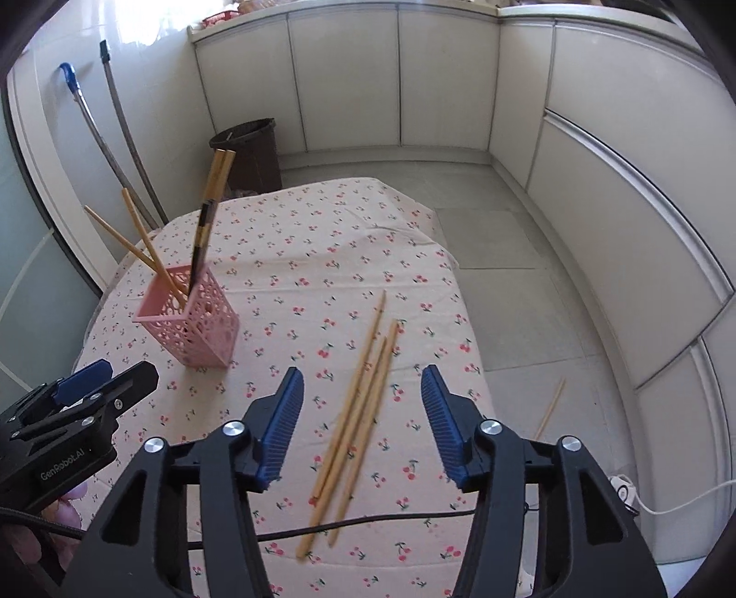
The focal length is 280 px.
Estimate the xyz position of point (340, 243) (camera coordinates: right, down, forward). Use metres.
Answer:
(-0.032, -0.085, 0.394)

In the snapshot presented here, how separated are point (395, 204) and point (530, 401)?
1.553 ft

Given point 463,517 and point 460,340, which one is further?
point 460,340

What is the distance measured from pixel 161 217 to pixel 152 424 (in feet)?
2.141

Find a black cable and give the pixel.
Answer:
(389, 517)

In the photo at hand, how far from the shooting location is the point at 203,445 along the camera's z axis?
6.3 cm

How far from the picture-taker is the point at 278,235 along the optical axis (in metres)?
0.424

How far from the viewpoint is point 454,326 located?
1.018ft

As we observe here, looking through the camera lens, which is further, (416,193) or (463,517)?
(416,193)

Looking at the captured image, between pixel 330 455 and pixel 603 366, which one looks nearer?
pixel 330 455

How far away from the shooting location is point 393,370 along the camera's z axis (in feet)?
0.926

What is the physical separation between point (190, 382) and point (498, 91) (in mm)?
1334

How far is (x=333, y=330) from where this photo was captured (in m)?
0.318

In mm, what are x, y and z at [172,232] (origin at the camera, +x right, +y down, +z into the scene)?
(-406, -153, 492)

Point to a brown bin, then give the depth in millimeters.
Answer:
[251,147], 815 millimeters

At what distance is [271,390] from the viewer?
0.898ft

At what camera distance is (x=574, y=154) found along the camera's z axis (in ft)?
1.695

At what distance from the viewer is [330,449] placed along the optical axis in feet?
0.755

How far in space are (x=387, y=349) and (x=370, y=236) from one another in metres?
0.184
